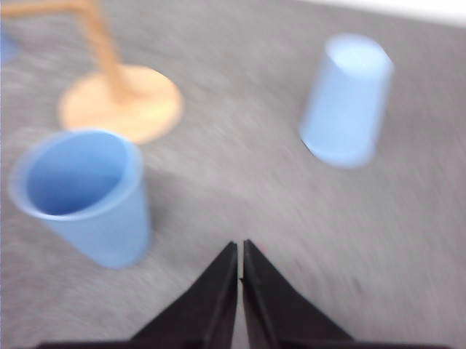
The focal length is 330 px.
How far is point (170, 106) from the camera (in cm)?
43.2
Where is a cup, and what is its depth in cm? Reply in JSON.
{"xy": [80, 182], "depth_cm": 28.7}
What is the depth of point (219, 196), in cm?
35.2
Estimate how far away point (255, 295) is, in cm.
8.7
